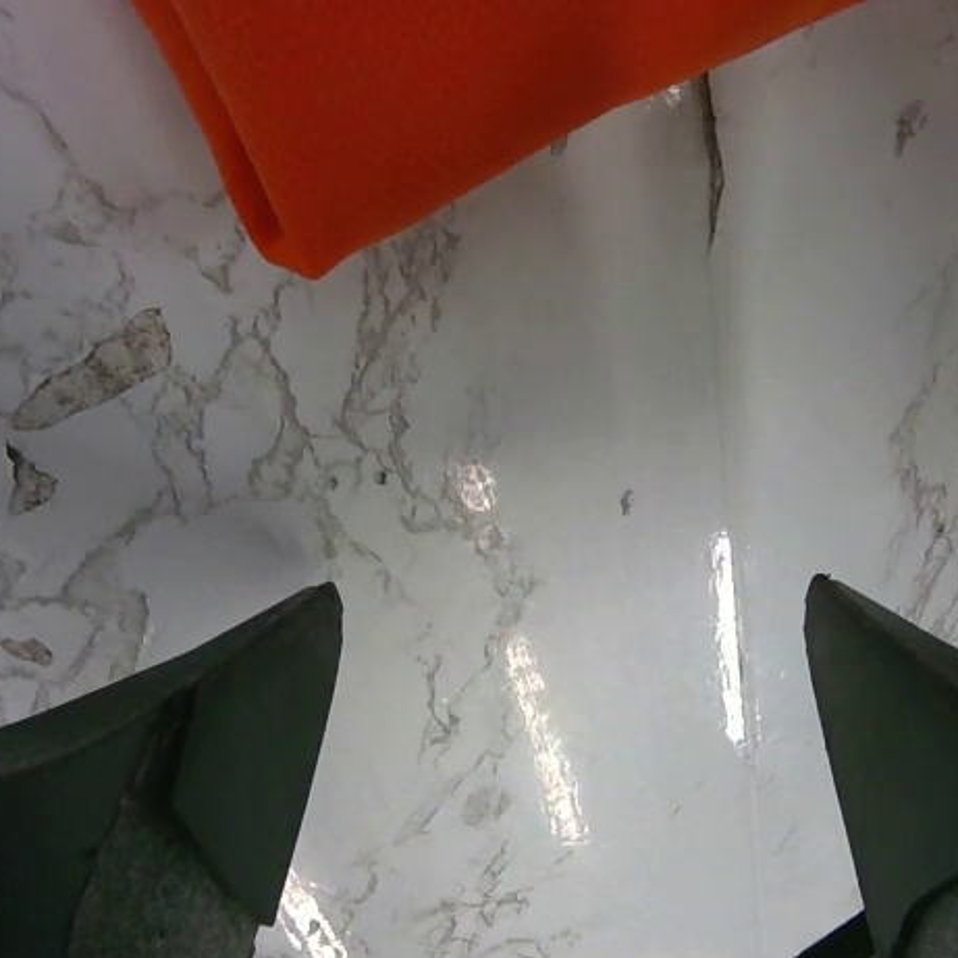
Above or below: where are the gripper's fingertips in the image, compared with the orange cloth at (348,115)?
Below.

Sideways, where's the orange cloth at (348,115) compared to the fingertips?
Left by 26 mm.

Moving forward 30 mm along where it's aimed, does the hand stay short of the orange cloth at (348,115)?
Nope.

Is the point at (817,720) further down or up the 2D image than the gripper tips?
Down.

